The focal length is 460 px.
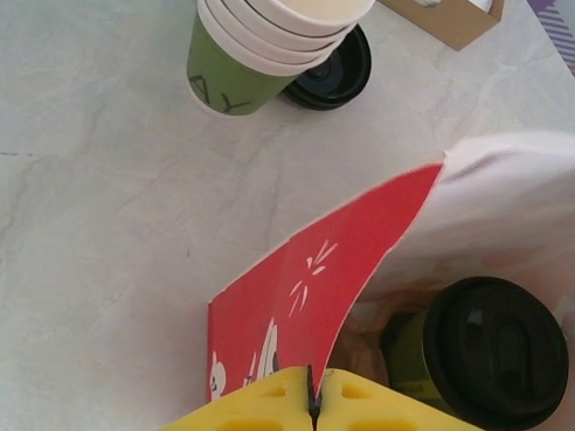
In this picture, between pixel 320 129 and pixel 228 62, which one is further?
pixel 320 129

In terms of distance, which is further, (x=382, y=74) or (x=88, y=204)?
(x=382, y=74)

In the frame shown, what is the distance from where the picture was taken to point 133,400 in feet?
0.99

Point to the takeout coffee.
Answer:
[485,350]

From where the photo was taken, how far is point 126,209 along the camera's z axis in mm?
325

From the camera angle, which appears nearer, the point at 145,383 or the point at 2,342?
the point at 2,342

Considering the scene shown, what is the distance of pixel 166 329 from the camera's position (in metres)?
0.32

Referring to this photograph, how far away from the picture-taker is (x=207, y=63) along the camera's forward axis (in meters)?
0.30

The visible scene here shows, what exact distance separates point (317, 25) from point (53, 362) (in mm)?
252

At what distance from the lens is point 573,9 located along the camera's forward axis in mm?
603

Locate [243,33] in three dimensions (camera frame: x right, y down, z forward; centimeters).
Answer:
(-2.3, -9.8, 24.9)

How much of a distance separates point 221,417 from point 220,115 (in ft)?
1.05

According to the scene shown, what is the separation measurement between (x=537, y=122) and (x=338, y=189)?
0.971 feet

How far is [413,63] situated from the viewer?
464 millimetres

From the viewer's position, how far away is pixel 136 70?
34.8 centimetres

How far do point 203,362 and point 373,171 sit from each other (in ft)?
0.72

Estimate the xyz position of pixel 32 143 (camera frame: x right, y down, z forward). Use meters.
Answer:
(-0.168, -0.048, 0.310)

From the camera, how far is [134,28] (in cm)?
35.4
